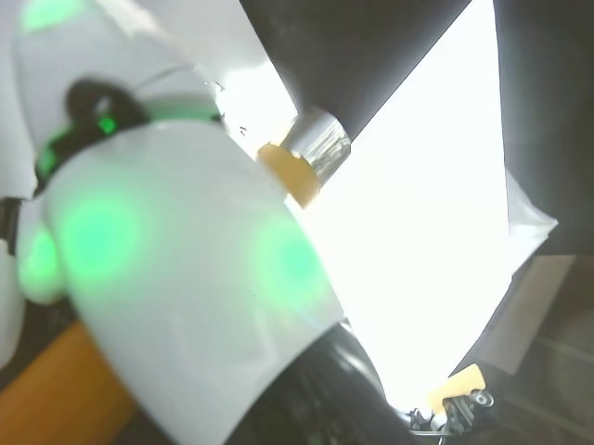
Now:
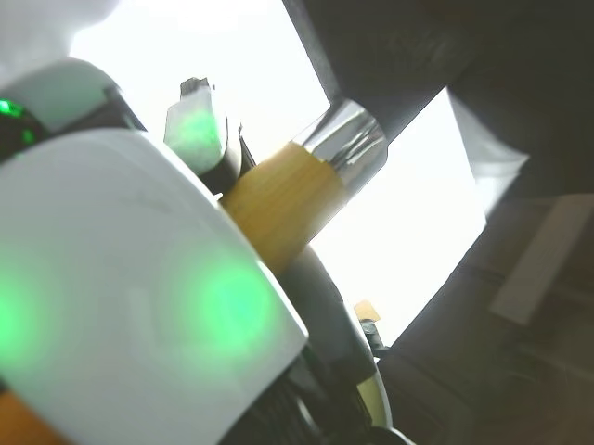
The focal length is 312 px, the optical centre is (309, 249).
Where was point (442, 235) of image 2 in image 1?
[480, 293]
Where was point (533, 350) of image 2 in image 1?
[520, 400]
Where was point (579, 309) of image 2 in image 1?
[560, 358]
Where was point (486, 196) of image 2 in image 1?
[515, 256]
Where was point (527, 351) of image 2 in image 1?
[515, 400]
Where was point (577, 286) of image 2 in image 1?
[557, 336]
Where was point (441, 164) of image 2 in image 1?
[487, 227]
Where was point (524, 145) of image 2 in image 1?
[550, 212]
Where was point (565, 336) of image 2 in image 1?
[550, 386]
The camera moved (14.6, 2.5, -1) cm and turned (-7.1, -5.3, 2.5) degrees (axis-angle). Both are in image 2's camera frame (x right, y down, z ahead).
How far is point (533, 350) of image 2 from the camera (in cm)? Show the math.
Match in image 1: (520, 400)
Lens distortion: too large to triangulate
Depth by eye ≈ 180.7 cm
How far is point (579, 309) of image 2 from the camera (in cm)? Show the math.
Match in image 1: (560, 358)
Lens distortion: too large to triangulate
Depth by eye ≈ 176.3 cm
